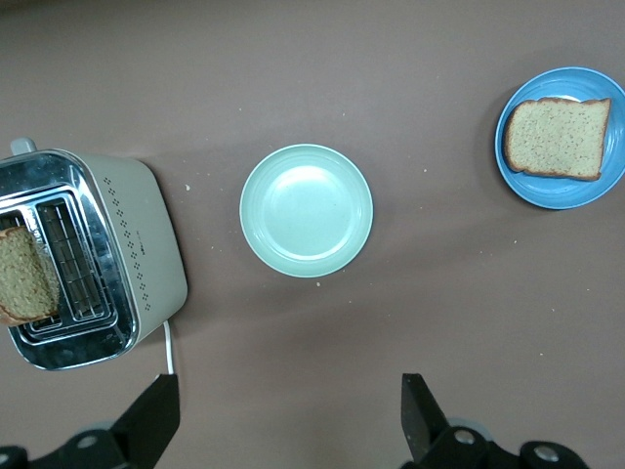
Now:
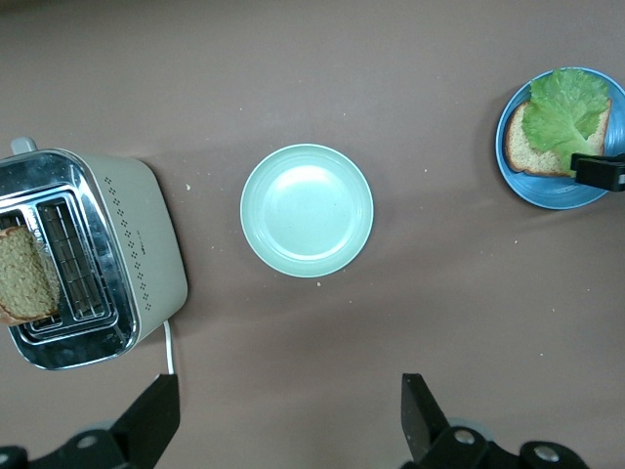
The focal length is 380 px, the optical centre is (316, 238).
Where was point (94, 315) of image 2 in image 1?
[93, 315]
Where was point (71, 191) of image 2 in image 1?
[71, 192]
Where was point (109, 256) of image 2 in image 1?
[109, 256]
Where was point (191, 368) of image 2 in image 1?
[191, 368]
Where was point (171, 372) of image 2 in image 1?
[171, 372]
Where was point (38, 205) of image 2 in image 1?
[38, 206]
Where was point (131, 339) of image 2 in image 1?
[130, 339]
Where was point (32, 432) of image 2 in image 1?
[32, 432]
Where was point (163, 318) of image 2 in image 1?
[163, 318]
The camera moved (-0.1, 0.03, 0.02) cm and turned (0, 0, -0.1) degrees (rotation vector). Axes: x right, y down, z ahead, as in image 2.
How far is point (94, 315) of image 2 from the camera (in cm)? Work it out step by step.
Same point in image 1: (93, 315)
Lens distortion: small
With the camera's turn undone = (93, 315) rotated by (0, 0, 0.1) degrees = (93, 315)
Disparity in x = 93 - 94 = -1 px, too small to triangulate
Depth by eye ≈ 43.0 cm
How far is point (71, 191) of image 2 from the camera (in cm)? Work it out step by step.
Same point in image 1: (71, 192)
Lens distortion: small
With the camera's turn undone = (71, 192) rotated by (0, 0, 0.1) degrees = (71, 192)
Disparity in y = 192 - 191 = 1 px, too small to triangulate
Depth by eye ≈ 40.9 cm
